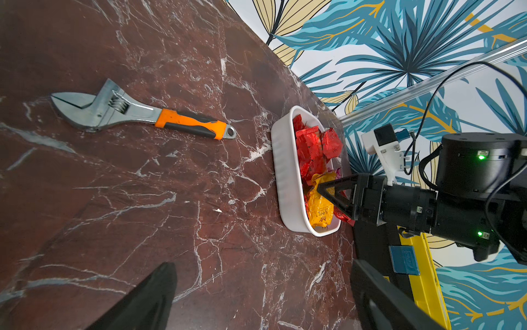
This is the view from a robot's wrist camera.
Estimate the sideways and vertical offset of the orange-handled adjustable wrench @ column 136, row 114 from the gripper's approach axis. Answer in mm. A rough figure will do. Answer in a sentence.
It's 141 mm to the left and 41 mm up.
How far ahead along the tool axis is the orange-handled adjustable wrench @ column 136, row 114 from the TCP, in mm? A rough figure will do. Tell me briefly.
145 mm or so.
